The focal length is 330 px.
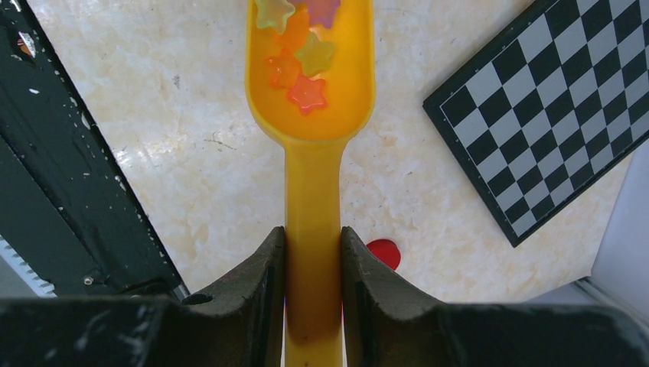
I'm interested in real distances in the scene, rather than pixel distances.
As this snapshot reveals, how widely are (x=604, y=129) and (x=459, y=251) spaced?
26.2cm

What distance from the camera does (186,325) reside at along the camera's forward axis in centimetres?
3.9

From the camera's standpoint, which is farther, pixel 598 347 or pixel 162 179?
pixel 162 179

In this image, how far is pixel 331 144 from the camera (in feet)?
0.445

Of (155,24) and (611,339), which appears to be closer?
(611,339)

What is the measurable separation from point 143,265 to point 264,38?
329 mm

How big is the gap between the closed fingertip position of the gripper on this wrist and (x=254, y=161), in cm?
21.9

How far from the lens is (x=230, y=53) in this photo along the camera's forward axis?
297mm

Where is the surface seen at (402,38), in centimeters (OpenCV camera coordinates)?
(7.9, -15.0, 33.5)

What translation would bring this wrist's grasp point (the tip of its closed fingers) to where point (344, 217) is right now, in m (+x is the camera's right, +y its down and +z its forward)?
(0.029, 0.020, 0.272)

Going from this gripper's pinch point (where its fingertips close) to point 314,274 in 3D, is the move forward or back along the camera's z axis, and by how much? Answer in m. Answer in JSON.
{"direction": "back", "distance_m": 0.022}

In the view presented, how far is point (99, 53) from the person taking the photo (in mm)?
268

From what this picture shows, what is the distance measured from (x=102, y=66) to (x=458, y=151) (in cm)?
37.2

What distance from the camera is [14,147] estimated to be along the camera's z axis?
27.9cm

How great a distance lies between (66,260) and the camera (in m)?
0.333

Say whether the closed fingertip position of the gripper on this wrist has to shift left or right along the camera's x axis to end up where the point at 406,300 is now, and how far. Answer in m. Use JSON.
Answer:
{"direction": "right", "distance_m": 0.022}

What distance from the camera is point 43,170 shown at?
29.4 cm

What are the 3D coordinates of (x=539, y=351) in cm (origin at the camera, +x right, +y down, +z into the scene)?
(2.1, 1.6, 3.1)

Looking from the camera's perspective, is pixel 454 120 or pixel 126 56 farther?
pixel 454 120

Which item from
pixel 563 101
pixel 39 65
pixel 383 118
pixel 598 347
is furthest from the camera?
pixel 563 101

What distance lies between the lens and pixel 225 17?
28.2cm

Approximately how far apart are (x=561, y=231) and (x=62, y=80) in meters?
0.723

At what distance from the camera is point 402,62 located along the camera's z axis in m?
0.347

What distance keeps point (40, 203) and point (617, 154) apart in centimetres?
72.7

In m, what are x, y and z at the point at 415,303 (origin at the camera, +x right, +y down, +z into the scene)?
(0.019, 0.025, 0.069)

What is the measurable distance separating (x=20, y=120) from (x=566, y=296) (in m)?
0.925

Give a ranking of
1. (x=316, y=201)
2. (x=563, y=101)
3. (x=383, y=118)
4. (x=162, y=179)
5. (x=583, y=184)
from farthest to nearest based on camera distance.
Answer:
(x=583, y=184) → (x=563, y=101) → (x=383, y=118) → (x=162, y=179) → (x=316, y=201)
